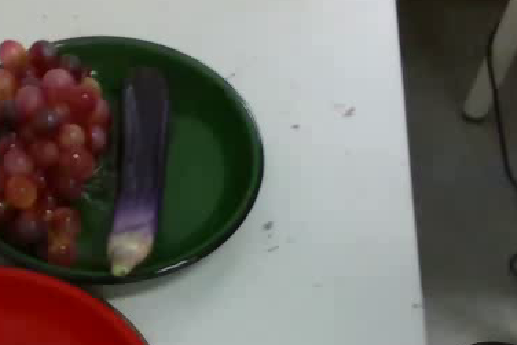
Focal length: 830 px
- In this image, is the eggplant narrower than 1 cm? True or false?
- false
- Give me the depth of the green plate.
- It's roughly 61.8 cm from the lens.
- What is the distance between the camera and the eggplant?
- 61.0 cm or so.
